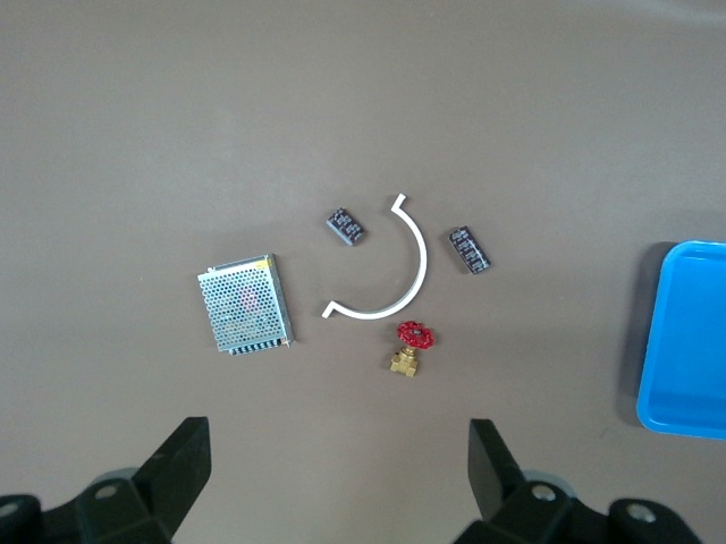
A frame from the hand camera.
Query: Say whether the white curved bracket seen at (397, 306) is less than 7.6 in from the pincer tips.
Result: no
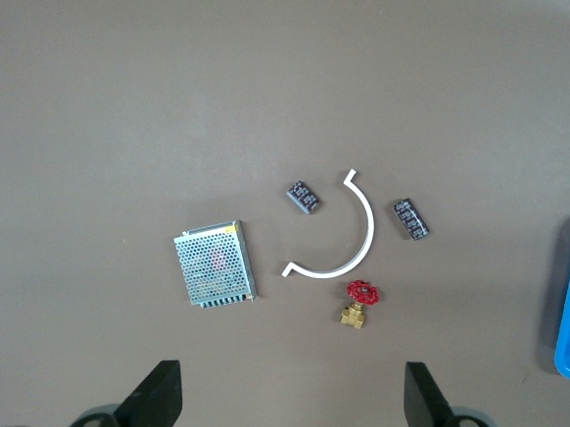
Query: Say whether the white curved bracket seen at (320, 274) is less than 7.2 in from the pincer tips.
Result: no
